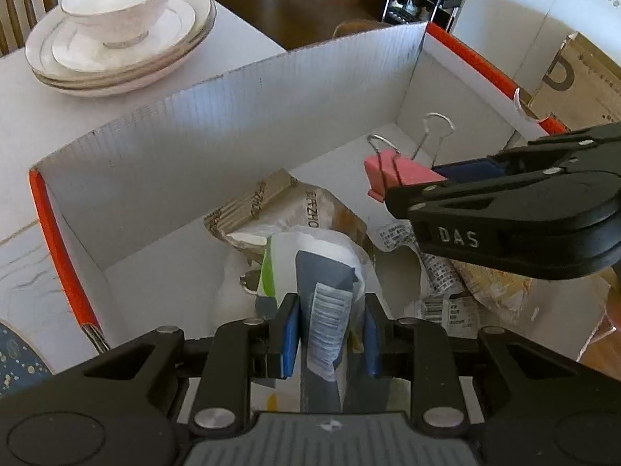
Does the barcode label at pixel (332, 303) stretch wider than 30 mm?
No.
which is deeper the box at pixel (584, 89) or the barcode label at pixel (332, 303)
The box.
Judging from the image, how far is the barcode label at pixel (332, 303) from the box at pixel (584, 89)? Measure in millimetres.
1548 mm.
